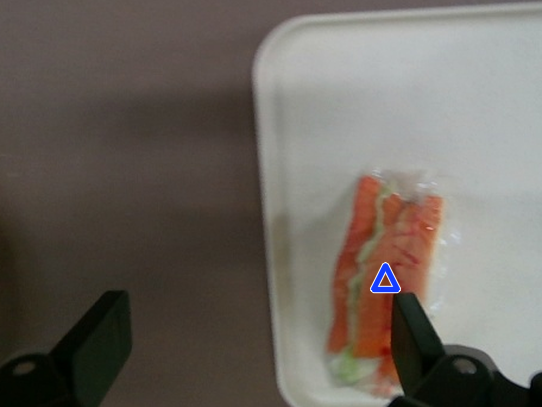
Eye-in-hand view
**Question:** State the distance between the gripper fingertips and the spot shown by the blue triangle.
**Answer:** Approx. 8.4 cm.

